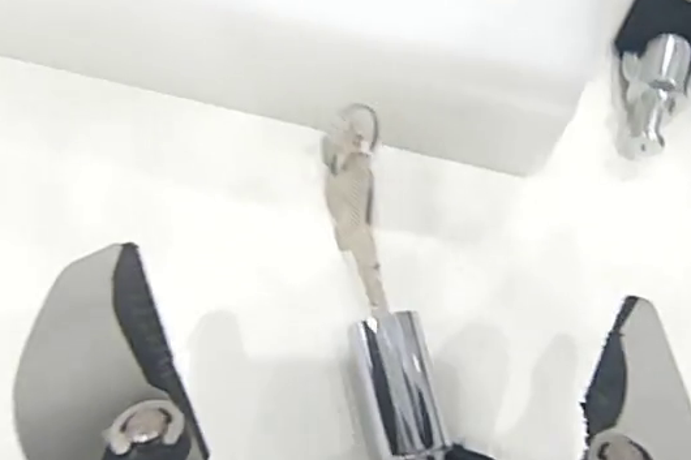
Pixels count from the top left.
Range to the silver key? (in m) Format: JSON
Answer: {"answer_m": 0.173}
